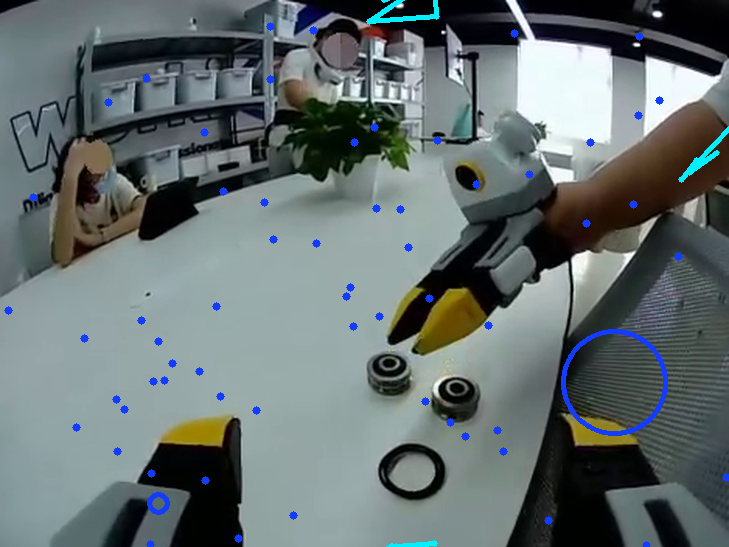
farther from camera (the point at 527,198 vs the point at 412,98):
point at 412,98
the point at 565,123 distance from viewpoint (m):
4.15
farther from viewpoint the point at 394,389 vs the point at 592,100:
point at 592,100
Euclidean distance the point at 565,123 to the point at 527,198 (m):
5.49
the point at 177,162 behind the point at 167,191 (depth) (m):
1.25
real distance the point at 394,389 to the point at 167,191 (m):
0.87
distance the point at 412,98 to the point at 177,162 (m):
3.35
